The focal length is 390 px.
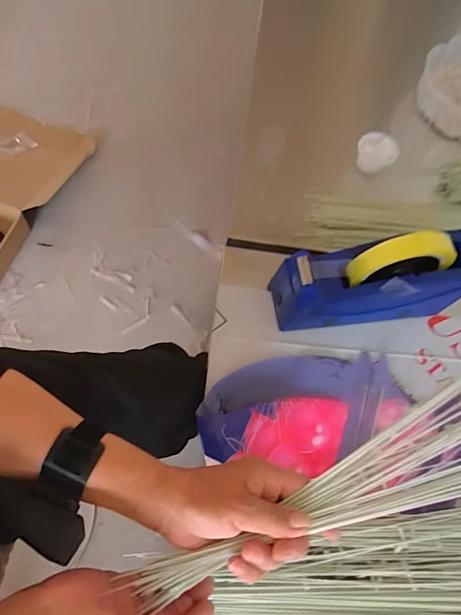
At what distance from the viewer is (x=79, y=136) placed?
111.4 centimetres

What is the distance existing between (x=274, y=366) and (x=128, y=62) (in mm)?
971

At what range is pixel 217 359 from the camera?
0.45 metres

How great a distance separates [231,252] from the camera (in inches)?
20.62

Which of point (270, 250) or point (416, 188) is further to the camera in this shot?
point (416, 188)

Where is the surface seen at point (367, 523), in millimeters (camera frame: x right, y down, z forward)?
(136, 220, 390)

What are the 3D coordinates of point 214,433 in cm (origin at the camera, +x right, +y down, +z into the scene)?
(-1.9, 13.7, 40.3)

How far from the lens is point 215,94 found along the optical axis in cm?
111.8

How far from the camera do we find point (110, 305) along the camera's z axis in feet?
3.10

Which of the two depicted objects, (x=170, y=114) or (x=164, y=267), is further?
(x=170, y=114)

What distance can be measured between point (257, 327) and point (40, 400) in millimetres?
276

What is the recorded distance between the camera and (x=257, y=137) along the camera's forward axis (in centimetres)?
122.1

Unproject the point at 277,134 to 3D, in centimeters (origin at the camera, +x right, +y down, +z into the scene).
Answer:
(13.1, -51.5, 124.3)

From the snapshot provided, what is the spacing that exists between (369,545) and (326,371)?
0.602ft

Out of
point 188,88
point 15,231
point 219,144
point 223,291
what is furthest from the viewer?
point 219,144

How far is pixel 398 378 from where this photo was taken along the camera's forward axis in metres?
0.48

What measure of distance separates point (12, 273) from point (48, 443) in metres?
0.79

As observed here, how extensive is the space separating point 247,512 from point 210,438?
14.4 cm

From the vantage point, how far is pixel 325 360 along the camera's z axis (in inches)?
18.78

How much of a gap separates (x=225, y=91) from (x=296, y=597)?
1.14m

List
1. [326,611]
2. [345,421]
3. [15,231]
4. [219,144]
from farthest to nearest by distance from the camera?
[219,144], [15,231], [345,421], [326,611]

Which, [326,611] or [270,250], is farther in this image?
[270,250]

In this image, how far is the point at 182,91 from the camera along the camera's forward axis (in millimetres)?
1110
